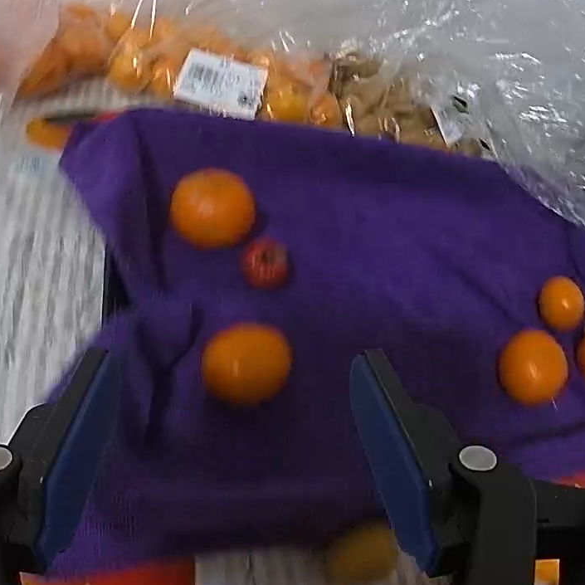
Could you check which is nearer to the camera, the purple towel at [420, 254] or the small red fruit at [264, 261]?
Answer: The small red fruit.
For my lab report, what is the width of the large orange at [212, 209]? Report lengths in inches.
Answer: 1.6 in.
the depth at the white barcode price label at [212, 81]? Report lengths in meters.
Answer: 0.336 m.
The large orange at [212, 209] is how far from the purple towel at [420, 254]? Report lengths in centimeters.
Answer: 13.5 cm.
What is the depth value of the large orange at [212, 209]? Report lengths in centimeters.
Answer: 24.1 cm.
